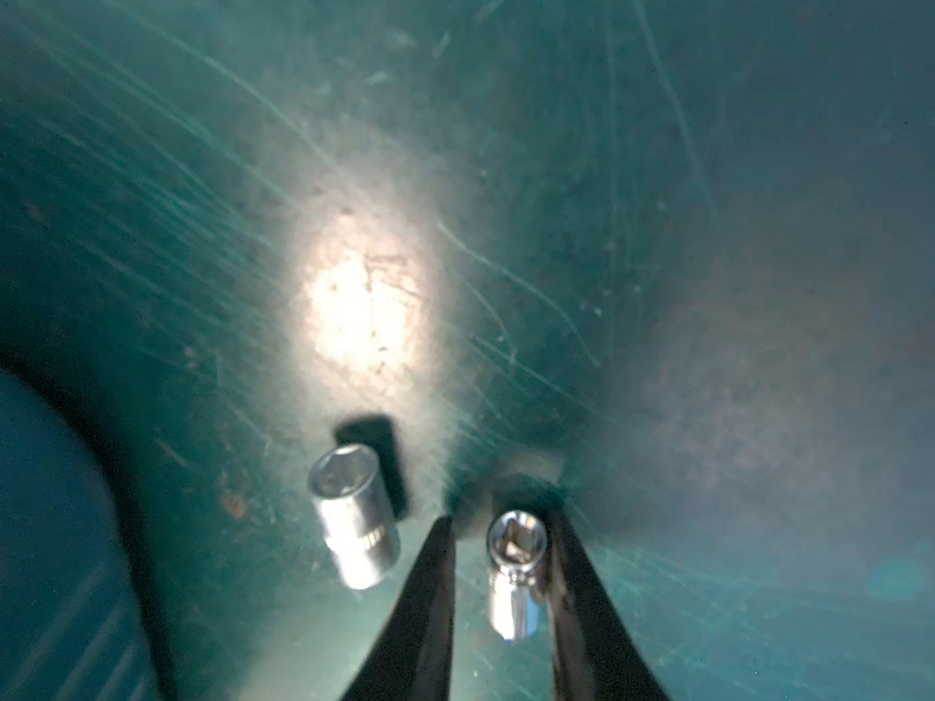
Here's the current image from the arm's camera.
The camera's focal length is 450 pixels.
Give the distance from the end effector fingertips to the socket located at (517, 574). 1.2 cm
